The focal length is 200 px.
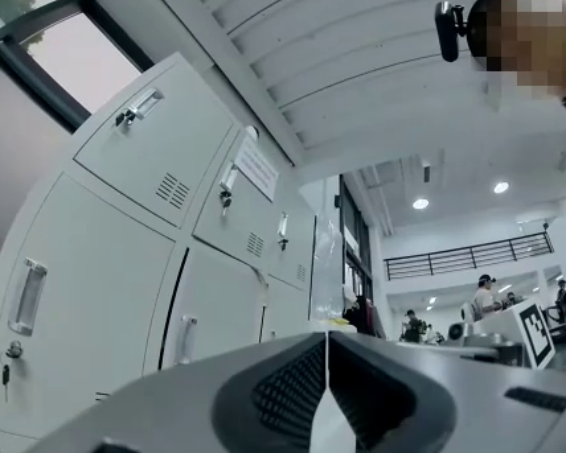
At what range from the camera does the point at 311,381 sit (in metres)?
0.09

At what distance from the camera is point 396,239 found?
229.73 inches

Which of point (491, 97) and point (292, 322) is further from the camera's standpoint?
point (491, 97)

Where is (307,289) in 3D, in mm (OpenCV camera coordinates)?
(103, 282, 851)

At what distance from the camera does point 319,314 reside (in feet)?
3.10

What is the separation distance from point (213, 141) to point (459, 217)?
733.0cm

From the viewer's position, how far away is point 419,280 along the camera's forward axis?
4.97 meters

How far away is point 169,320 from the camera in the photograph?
1.218ft

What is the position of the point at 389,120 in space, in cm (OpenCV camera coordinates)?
(91.6, -98.0, 151.6)

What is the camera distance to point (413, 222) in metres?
5.66

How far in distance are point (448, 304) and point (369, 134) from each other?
6.12 m

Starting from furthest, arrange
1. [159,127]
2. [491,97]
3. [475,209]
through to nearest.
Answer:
[475,209]
[491,97]
[159,127]

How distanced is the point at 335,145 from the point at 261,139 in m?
0.69

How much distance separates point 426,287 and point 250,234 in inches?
246.24

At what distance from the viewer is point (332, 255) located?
1247 millimetres

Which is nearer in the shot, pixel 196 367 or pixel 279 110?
pixel 196 367

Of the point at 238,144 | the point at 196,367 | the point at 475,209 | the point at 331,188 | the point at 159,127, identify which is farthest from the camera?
the point at 475,209

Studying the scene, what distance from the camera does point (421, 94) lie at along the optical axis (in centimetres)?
122.0

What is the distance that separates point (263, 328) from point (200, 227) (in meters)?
0.35

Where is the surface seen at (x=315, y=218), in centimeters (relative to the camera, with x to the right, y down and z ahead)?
(17.8, -4.5, 109.8)

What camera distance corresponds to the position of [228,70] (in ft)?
4.15

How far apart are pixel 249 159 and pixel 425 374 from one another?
729mm
